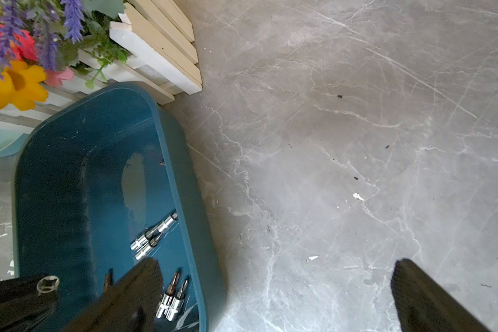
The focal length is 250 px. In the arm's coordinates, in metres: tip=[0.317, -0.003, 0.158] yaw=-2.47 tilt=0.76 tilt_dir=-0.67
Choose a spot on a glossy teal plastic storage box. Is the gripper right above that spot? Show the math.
Glossy teal plastic storage box: at (105, 175)
Going straight down, the gripper lands at: (307, 231)
Gap right in the picture ≈ -0.238 m
Gap up in the picture ≈ 0.051 m
Picture right, in the arm's axes = (cos(yaw), sin(yaw)) = (cos(-2.47), sin(-2.47)) = (-0.783, -0.622)
Picture up, in the arm's axes = (-sin(yaw), cos(yaw)) = (0.622, -0.783)
Move = gap right × picture right + gap up × picture up = -0.238 × (-0.783, -0.622) + 0.051 × (0.622, -0.783) = (0.218, 0.108) m
Target = tip + move = (0.317, -0.003) + (0.218, 0.108) = (0.535, 0.105) m
Distance to move = √(0.218² + 0.108²) = 0.243 m
Lined up (within 0.02 m)? 0.243 ≥ 0.02, so no
